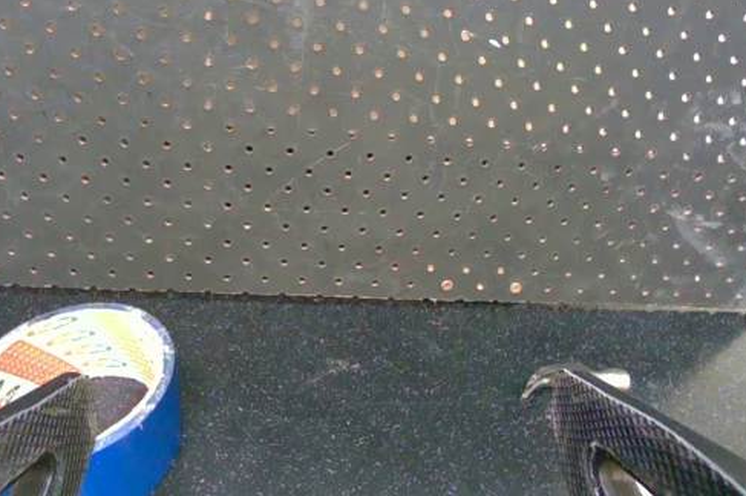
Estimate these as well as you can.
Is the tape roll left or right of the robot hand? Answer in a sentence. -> I'm going with left.
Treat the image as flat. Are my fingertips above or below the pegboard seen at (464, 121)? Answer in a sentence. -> The fingertips appear below the pegboard seen at (464, 121) in the image.
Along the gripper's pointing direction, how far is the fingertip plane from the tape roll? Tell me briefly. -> About 13.1 cm.
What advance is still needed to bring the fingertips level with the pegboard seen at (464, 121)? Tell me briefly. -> The pegboard: 24.0 cm.
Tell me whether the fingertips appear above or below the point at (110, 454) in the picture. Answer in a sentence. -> The fingertips appear above the point at (110, 454) in the picture.
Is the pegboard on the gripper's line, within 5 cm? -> no
